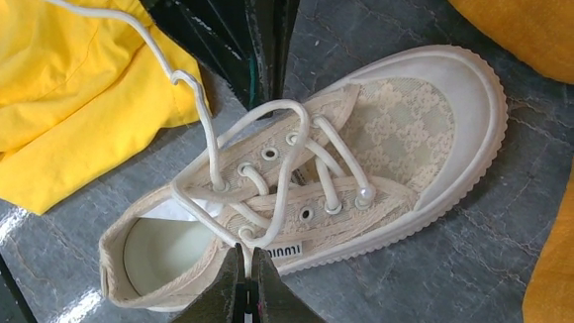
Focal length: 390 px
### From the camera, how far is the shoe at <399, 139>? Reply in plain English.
In camera coordinates, the shoe at <399, 139> has a depth of 205 mm.

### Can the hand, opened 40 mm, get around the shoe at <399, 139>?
no

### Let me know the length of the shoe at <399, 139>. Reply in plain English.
The physical length of the shoe at <399, 139> comes to roughly 221 mm.

